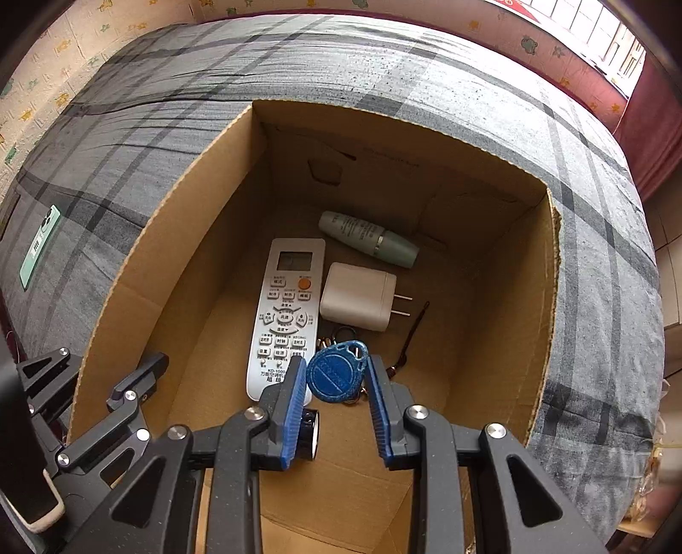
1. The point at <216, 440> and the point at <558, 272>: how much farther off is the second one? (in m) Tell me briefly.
0.028 meters.
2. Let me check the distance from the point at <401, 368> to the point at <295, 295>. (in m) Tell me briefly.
About 0.099 meters.
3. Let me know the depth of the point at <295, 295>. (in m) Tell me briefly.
I'd say 0.196 meters.
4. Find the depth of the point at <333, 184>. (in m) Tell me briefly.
The point at <333, 184> sits about 0.208 meters away.
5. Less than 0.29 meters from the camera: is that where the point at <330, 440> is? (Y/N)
Y.
